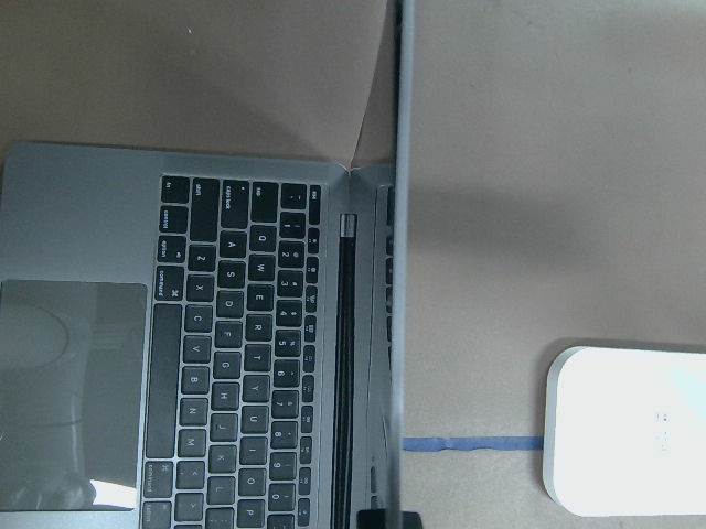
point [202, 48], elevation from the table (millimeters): 0
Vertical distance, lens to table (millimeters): 342
